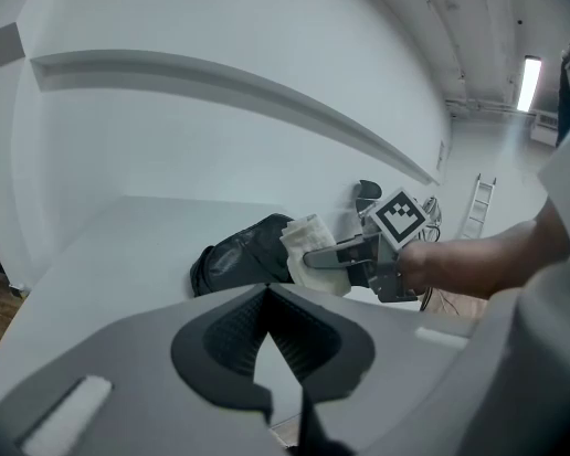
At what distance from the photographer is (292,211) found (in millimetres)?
1300

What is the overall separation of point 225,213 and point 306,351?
80.8 cm

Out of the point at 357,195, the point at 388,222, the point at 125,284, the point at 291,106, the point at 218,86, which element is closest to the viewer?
the point at 388,222

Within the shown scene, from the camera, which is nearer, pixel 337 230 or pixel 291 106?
pixel 291 106

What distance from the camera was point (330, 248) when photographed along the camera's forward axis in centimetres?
25.8

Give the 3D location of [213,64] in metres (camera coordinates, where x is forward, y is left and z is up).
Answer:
(0.526, 0.328, 0.771)

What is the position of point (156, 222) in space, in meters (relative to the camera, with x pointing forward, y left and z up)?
(0.546, 0.500, 0.010)

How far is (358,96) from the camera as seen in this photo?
98.7cm

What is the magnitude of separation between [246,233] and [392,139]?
1.742 meters

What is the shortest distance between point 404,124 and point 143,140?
2339 millimetres

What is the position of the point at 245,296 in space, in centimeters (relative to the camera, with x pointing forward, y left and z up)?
(9.3, 2.2, -4.0)

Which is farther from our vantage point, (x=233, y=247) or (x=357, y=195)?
(x=357, y=195)

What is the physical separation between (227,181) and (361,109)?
1.149 m

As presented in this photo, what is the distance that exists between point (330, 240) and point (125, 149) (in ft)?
3.410

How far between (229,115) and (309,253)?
3.000 ft

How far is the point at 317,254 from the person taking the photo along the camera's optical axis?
0.268 meters

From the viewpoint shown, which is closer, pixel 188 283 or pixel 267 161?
pixel 188 283

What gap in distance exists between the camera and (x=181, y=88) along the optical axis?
59.2 centimetres

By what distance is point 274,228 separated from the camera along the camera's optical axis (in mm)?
482

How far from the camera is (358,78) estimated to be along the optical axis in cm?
92.7

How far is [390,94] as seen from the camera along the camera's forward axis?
1159 mm

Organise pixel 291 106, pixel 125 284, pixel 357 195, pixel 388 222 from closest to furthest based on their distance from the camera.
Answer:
pixel 388 222 → pixel 125 284 → pixel 291 106 → pixel 357 195

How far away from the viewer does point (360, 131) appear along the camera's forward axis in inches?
50.20
